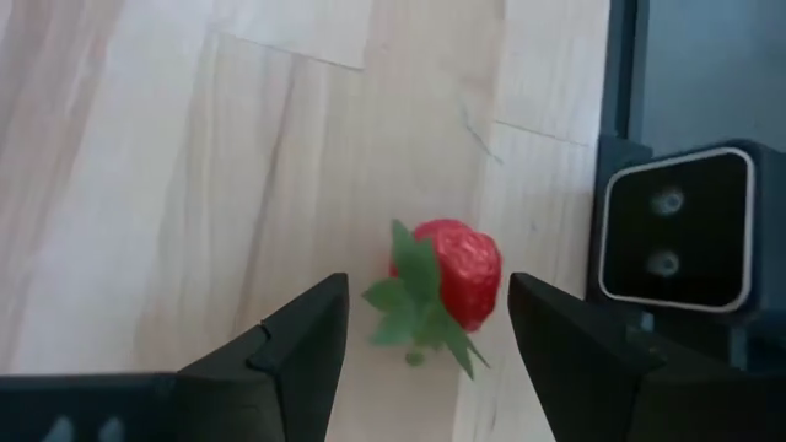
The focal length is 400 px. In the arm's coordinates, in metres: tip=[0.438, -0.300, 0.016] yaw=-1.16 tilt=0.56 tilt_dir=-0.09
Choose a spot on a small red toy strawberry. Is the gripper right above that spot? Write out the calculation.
Small red toy strawberry: pixel (453, 275)
Spot straight below the gripper: (430, 293)
Offset right in the picture ~ 0.005 m
Offset up in the picture ~ 0.006 m
Picture right, in the arm's axes = (cos(yaw), sin(yaw)) = (cos(-1.16), sin(-1.16)) = (0.399, -0.917)
Picture up, in the arm's axes = (-sin(yaw), cos(yaw)) = (0.917, 0.399)
Move = offset right * picture right + offset up * picture up = 0.005 * (0.399, -0.917) + 0.006 * (0.917, 0.399) = (0.007, -0.002) m
New position = tip + move = (0.438, -0.300) + (0.007, -0.002) = (0.445, -0.302) m
Length of the move = sqrt(0.007**2 + (-0.002)**2) = 0.007 m
Lined up (within 0.02 m)? 0.007 < 0.02, so yes
